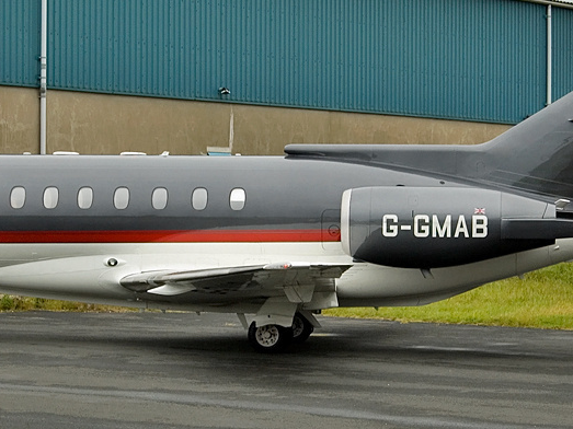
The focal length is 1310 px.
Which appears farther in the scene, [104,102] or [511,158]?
[104,102]

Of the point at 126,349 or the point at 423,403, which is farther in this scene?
the point at 126,349

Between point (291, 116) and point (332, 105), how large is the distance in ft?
5.11

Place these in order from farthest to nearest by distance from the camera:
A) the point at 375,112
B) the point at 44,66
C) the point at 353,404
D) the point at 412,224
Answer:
the point at 375,112, the point at 44,66, the point at 412,224, the point at 353,404

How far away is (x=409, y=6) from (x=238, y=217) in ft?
65.5

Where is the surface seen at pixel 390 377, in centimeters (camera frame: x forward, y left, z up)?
(1753, -138, -217)

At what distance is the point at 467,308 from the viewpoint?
97.7ft

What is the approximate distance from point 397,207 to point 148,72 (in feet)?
49.1

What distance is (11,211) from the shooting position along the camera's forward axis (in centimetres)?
2141

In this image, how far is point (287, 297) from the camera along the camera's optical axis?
19.8 m

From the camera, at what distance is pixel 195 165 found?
21.5 meters

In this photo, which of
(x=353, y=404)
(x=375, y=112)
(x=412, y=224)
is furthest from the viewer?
(x=375, y=112)

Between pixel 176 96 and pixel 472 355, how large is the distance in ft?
50.9

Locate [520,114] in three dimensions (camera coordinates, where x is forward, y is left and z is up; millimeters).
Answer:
(42018, -7442, 3183)

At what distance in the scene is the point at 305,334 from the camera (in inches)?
856

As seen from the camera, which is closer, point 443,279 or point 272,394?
point 272,394

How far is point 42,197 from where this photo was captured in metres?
21.4

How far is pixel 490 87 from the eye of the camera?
1622 inches

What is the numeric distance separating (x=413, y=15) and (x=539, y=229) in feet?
67.6

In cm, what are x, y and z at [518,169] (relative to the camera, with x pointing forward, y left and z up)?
(2069, -363, 71)

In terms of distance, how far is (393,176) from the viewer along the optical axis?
68.5 ft

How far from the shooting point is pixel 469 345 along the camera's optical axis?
22.5m

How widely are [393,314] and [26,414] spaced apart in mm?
16428
